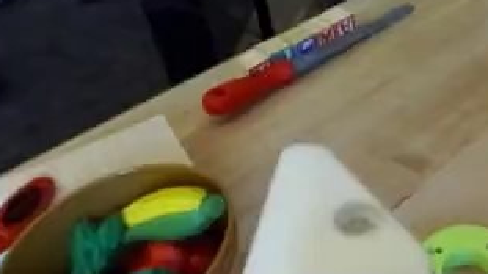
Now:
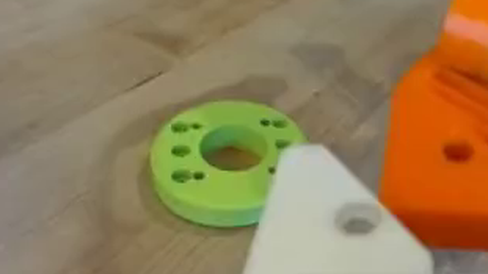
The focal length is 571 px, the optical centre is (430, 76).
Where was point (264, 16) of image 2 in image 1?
[487, 130]
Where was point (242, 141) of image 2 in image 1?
[474, 261]
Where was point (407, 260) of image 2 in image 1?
on the gripper
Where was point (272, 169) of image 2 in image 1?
out of view
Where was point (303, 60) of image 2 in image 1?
out of view
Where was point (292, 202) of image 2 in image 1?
on the gripper
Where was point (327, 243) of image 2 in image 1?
on the gripper
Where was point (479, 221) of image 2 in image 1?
out of view
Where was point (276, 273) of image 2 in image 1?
on the gripper
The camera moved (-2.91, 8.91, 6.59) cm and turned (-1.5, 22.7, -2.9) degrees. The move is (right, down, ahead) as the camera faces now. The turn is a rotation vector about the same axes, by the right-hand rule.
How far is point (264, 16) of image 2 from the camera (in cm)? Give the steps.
Match in image 1: (487, 130)
Lens distortion: small
Without the rotation = (487, 130) rotated by (1.5, -22.7, 2.9) degrees = (253, 114)
Parallax in y = 114 − 16 = 98 px
Pixels from centre = 114 − 76 = 38 px
Depth = (focal length × move down − pixels from centre × move ahead) ÷ parallax = (571 × 8.91 − 38 × 6.59) ÷ 98 = (5087.61 − 250.42) ÷ 98 = 4837.19 ÷ 98 = 49.4 cm
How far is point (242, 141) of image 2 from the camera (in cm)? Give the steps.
Match in image 1: (474, 261)
Lens distortion: small
Without the rotation = (474, 261) rotated by (1.5, -22.7, 2.9) degrees = (232, 250)
Parallax in y = 250 − 141 = 109 px
Pixels from centre = 250 − 76 = 174 px
Depth = (focal length × move down − pixels from centre × move ahead) ÷ parallax = (571 × 8.91 − 174 × 6.59) ÷ 109 = (5087.61 − 1146.66) ÷ 109 = 3940.95 ÷ 109 = 36.2 cm
